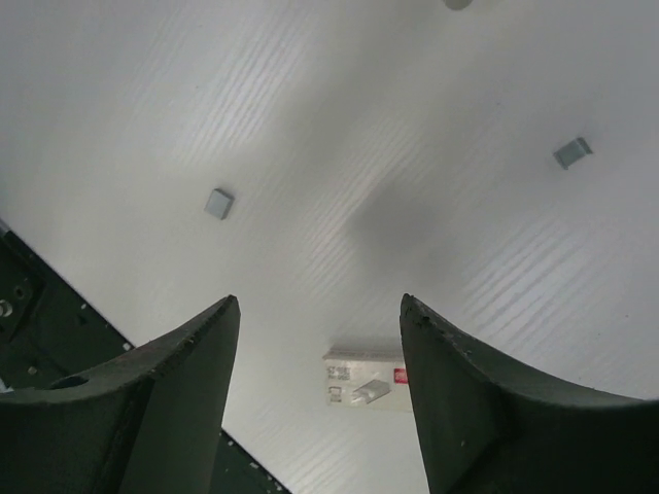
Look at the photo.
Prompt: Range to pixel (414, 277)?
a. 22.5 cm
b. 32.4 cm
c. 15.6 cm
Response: a

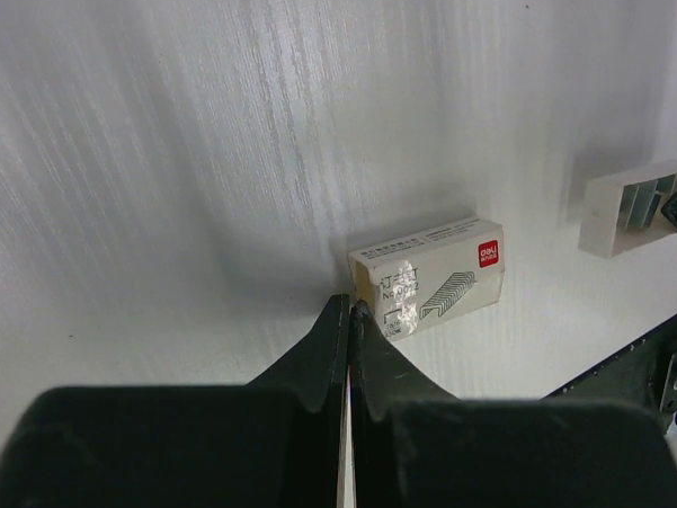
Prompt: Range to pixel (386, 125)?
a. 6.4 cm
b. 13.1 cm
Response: b

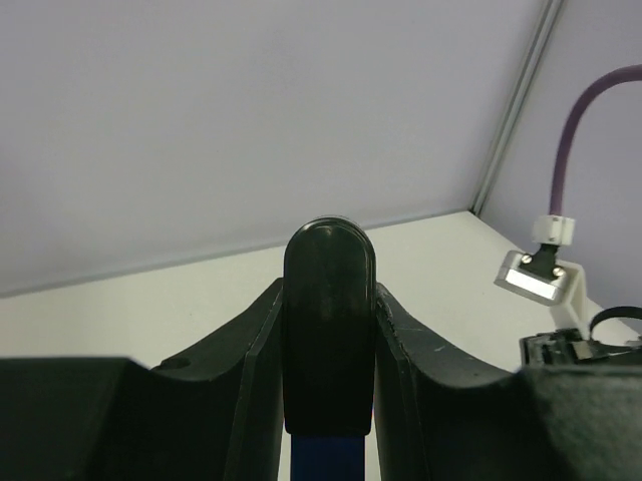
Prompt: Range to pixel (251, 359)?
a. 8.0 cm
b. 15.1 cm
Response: a

